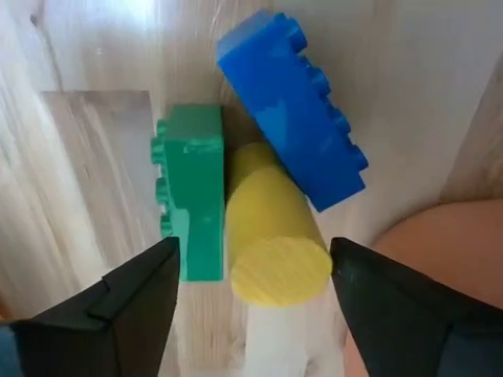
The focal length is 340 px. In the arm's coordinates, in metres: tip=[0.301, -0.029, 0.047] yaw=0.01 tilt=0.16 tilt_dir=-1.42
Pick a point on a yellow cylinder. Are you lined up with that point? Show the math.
Yellow cylinder: pixel (269, 236)
Going straight down, the gripper lands at: (256, 250)
Offset right in the picture ≈ 0.001 m
Offset up in the picture ≈ 0.016 m
Picture right, in the arm's axes = (cos(yaw), sin(yaw)) = (cos(0.01), sin(0.01)) = (1.000, 0.010)
Picture up, in the arm's axes = (-sin(yaw), cos(yaw)) = (-0.010, 1.000)
Move = offset right × picture right + offset up × picture up = 0.001 × (1.000, 0.010) + 0.016 × (-0.010, 1.000) = (0.001, 0.016) m
Goal = tip + move = (0.301, -0.029) + (0.001, 0.016) = (0.302, -0.013) m
Distance to move = √(0.001² + 0.016²) = 0.016 m
Lined up (within 0.02 m)? 0.016 < 0.02, so yes
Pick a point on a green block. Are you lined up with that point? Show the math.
Green block: pixel (191, 199)
Going straight down, the gripper lands at: (256, 250)
Offset right in the picture ≈ -0.022 m
Offset up in the picture ≈ 0.012 m
Picture right, in the arm's axes = (cos(yaw), sin(yaw)) = (cos(0.01), sin(0.01)) = (1.000, 0.010)
Picture up, in the arm's axes = (-sin(yaw), cos(yaw)) = (-0.010, 1.000)
Move = offset right × picture right + offset up × picture up = -0.022 × (1.000, 0.010) + 0.012 × (-0.010, 1.000) = (-0.022, 0.012) m
Goal = tip + move = (0.301, -0.029) + (-0.022, 0.012) = (0.279, -0.017) m
Distance to move = √((-0.022)² + 0.012²) = 0.025 m
Lined up (within 0.02 m)? 0.025 ≥ 0.02, so no
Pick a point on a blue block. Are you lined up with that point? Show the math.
Blue block: pixel (290, 105)
Going straight down, the gripper lands at: (256, 250)
Offset right in the picture ≈ 0.008 m
Offset up in the picture ≈ 0.045 m
Picture right, in the arm's axes = (cos(yaw), sin(yaw)) = (cos(0.01), sin(0.01)) = (1.000, 0.010)
Picture up, in the arm's axes = (-sin(yaw), cos(yaw)) = (-0.010, 1.000)
Move = offset right × picture right + offset up × picture up = 0.008 × (1.000, 0.010) + 0.045 × (-0.010, 1.000) = (0.008, 0.045) m
Goal = tip + move = (0.301, -0.029) + (0.008, 0.045) = (0.309, 0.016) m
Distance to move = √(0.008² + 0.045²) = 0.046 m
Lined up (within 0.02 m)? 0.046 ≥ 0.02, so no
